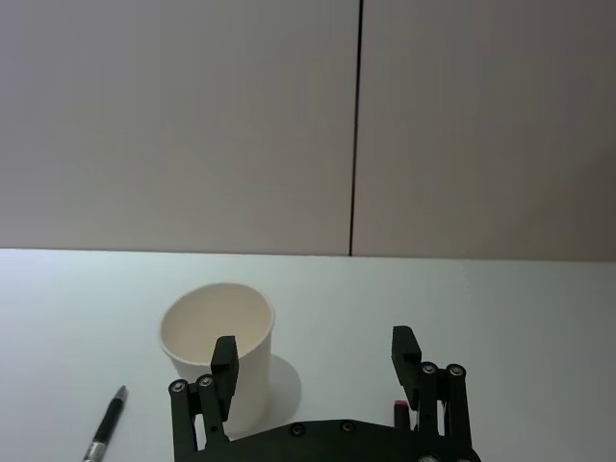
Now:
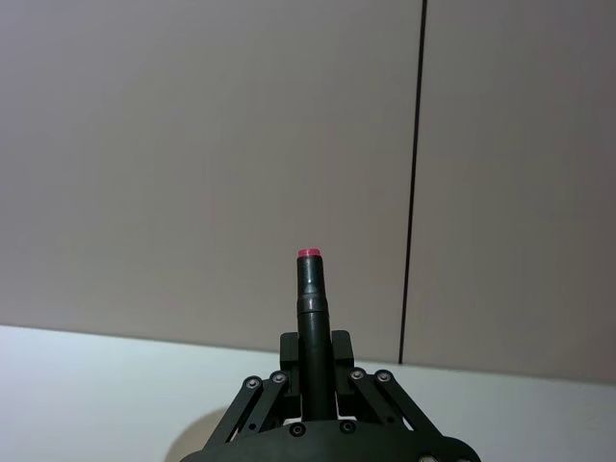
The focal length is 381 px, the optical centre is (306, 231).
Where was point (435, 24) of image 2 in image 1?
out of view
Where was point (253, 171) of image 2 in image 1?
[208, 89]
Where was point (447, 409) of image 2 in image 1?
[386, 291]
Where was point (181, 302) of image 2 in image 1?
[149, 218]
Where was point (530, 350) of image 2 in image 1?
[454, 241]
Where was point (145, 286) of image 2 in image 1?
[113, 205]
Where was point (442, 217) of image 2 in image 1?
[382, 128]
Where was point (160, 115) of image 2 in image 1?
[108, 32]
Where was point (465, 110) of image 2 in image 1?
[402, 27]
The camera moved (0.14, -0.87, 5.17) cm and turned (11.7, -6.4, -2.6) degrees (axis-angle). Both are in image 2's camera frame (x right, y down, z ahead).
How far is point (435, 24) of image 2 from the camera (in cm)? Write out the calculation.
Match in image 1: out of view, so can't triangulate
Depth ≈ 32.8 cm
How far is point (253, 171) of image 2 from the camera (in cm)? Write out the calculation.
Match in image 1: (208, 89)
Lens distortion: small
Corrected for the turn = (208, 89) rotated by (-11.7, 6.4, 2.6) degrees = (261, 171)
Shift in x = 261 − 253 = 8 px, too small to triangulate
Depth ≈ 40.9 cm
